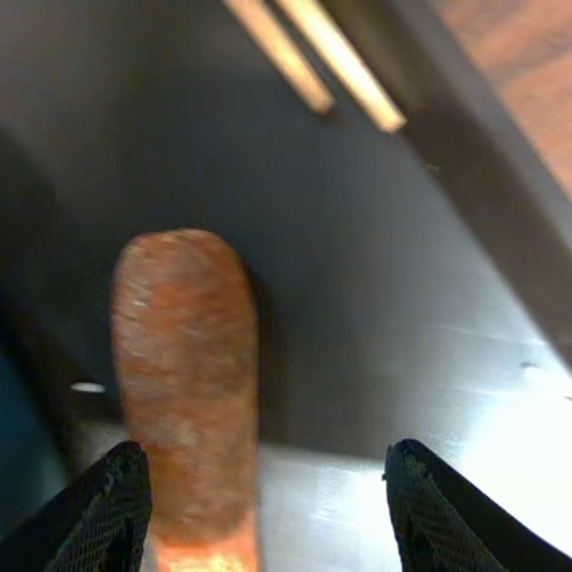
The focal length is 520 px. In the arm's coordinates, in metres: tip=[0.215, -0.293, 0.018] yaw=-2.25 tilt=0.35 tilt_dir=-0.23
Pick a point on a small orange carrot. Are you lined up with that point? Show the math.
Small orange carrot: at (185, 366)
Going straight down, the gripper lands at: (275, 419)
Offset right in the image ≈ -0.013 m
Offset up in the image ≈ 0.019 m
Image right, in the arm's axes = (cos(yaw), sin(yaw)) = (cos(-2.25), sin(-2.25)) = (-0.628, -0.778)
Image up, in the arm's axes = (-sin(yaw), cos(yaw)) = (0.778, -0.628)
Move = offset right × image right + offset up × image up = -0.013 × (-0.628, -0.778) + 0.019 × (0.778, -0.628) = (0.023, -0.002) m
Goal = tip + move = (0.215, -0.293) + (0.023, -0.002) = (0.238, -0.295) m
Length of the move = √(0.023² + (-0.002)²) = 0.023 m
Lined up (within 0.02 m)? 0.023 ≥ 0.02, so no
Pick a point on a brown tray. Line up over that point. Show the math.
Brown tray: at (434, 320)
Going straight down, the gripper lands at: (275, 419)
Offset right in the image ≈ 0.034 m
Offset up in the image ≈ 0.025 m
Image right, in the arm's axes = (cos(yaw), sin(yaw)) = (cos(-2.25), sin(-2.25)) = (-0.628, -0.778)
Image up, in the arm's axes = (-sin(yaw), cos(yaw)) = (0.778, -0.628)
Move = offset right × image right + offset up × image up = 0.034 × (-0.628, -0.778) + 0.025 × (0.778, -0.628) = (-0.002, -0.042) m
Goal = tip + move = (0.215, -0.293) + (-0.002, -0.042) = (0.213, -0.335) m
Length of the move = √((-0.002)² + (-0.042)²) = 0.042 m
Lined up before the move (within 0.02 m)? 0.042 ≥ 0.02, so no
